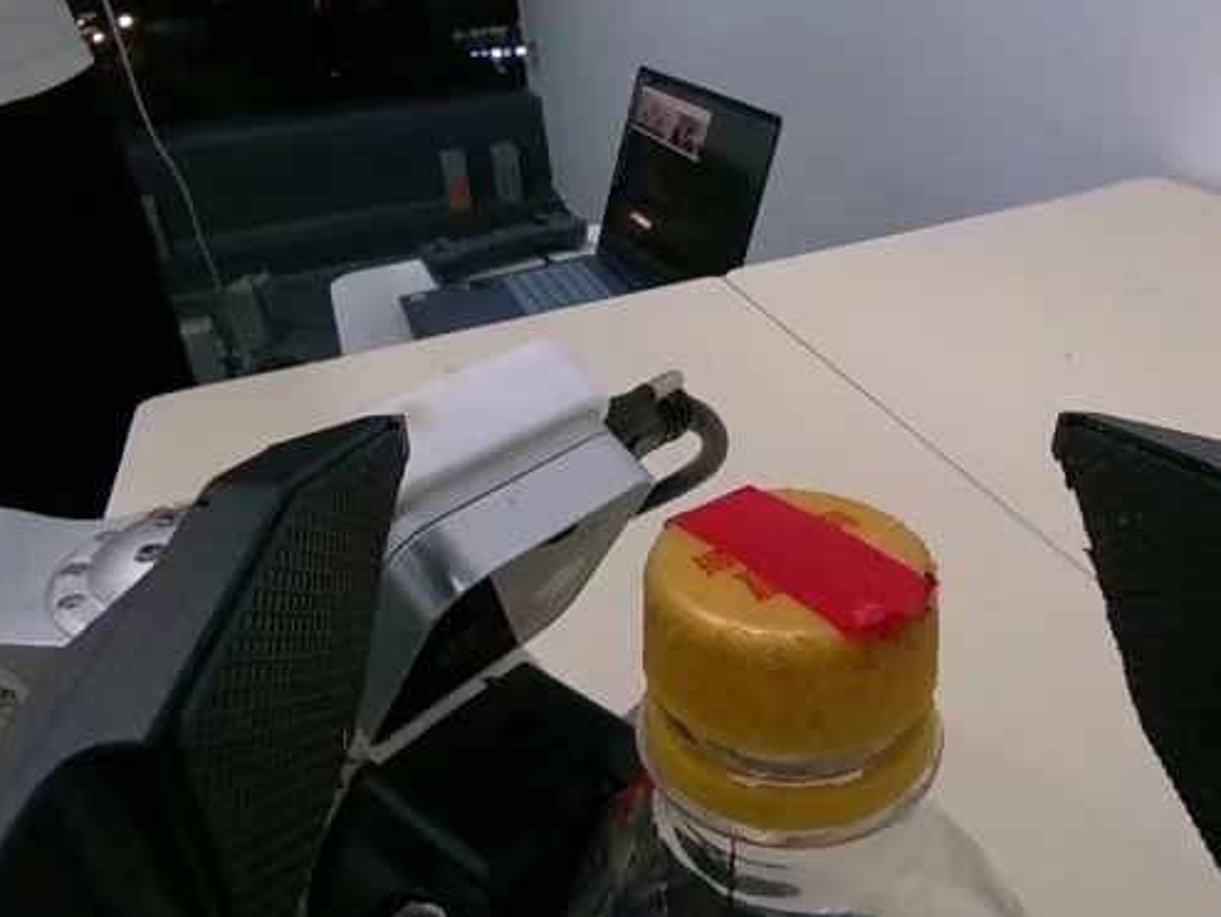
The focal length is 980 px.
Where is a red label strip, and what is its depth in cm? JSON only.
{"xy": [821, 564], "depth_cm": 8.8}
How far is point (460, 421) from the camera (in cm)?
12.3
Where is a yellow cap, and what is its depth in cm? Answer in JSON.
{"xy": [764, 698], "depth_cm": 8.1}
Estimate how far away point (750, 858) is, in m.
0.090
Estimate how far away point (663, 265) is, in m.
0.963
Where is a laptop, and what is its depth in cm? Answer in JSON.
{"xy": [693, 161], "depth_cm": 91.5}
